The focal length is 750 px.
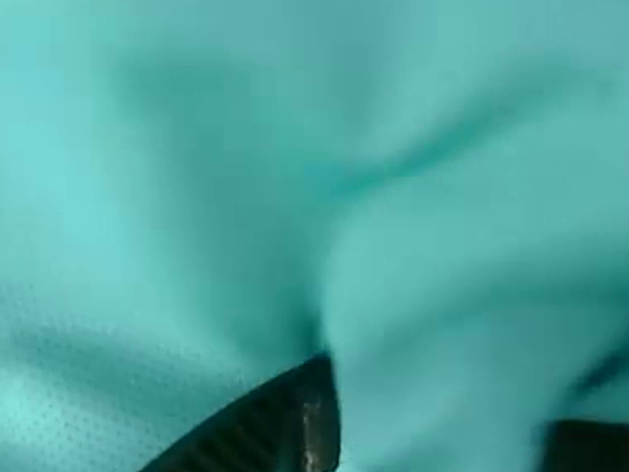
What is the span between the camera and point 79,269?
4.77 inches

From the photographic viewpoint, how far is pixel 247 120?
108 mm

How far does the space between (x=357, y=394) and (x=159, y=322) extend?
0.03 meters

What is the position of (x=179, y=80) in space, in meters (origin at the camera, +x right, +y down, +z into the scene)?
(-0.018, -0.021, 0.106)

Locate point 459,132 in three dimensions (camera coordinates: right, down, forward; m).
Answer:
(0.020, -0.014, 0.101)

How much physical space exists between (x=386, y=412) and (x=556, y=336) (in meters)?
0.03

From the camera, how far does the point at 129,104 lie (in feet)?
0.35

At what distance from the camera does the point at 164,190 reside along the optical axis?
0.369 feet

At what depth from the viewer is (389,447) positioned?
0.12m

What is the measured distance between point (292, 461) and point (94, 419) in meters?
0.04

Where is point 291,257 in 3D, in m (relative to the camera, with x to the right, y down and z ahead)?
(-0.004, 0.003, 0.117)

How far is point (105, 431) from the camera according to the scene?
0.424 feet

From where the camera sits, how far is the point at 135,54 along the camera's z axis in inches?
4.13

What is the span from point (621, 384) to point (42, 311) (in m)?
0.09

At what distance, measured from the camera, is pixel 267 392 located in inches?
4.67

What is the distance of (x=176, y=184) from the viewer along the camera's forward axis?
0.11m
